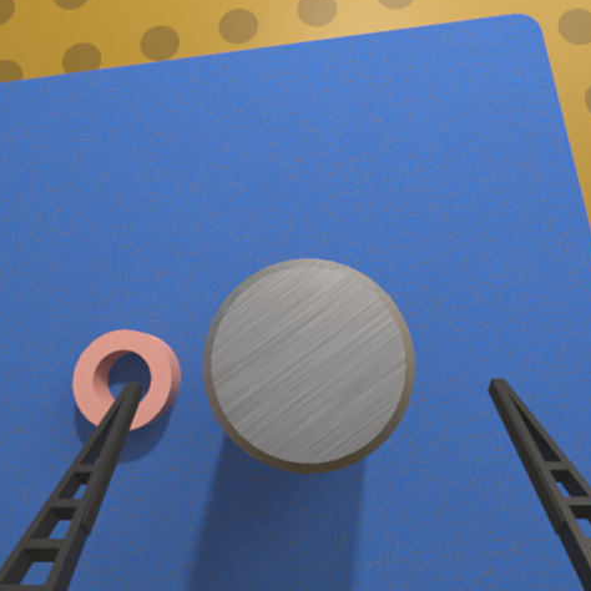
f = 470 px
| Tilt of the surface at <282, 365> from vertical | 90 deg |
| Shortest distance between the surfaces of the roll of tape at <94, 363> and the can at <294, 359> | 36 mm |
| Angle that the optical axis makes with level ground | 80 deg |
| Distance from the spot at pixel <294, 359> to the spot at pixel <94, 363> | 144 mm |
